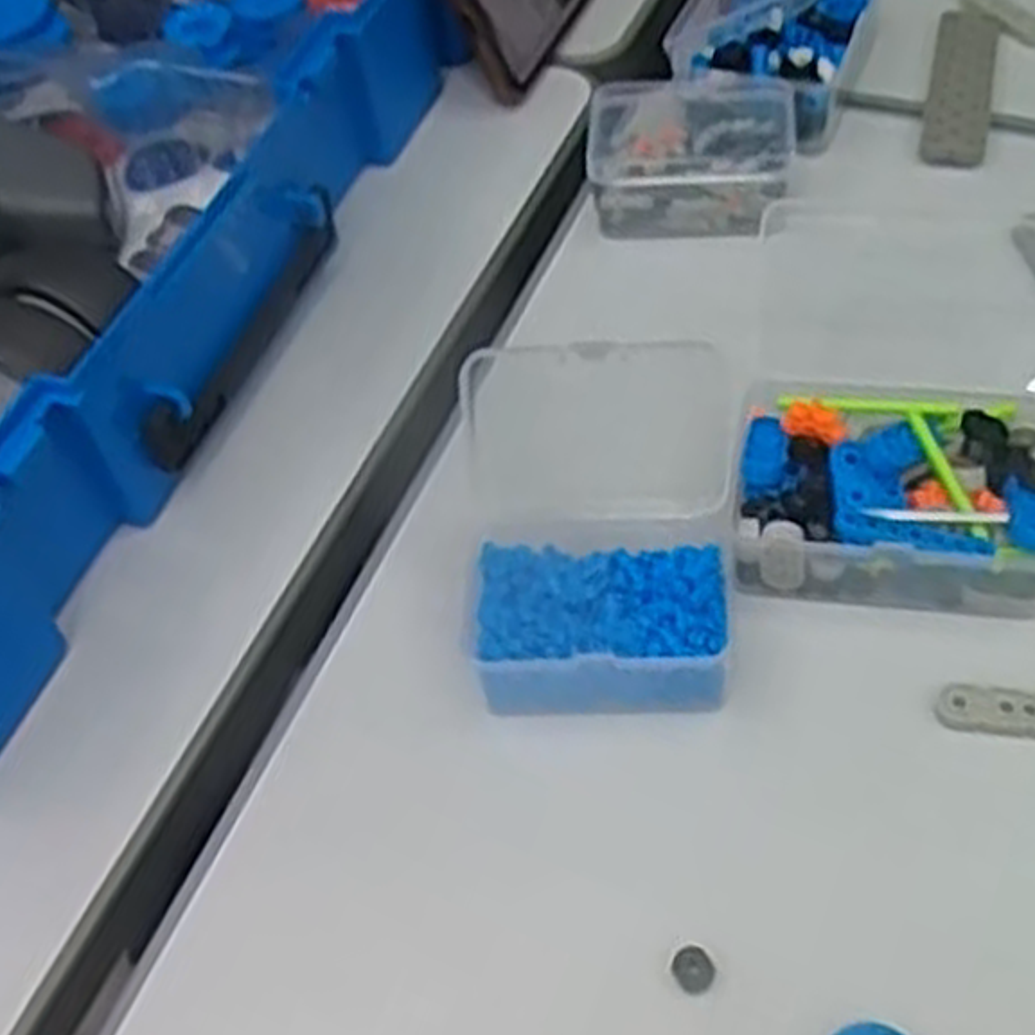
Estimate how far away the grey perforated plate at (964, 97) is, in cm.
56.0
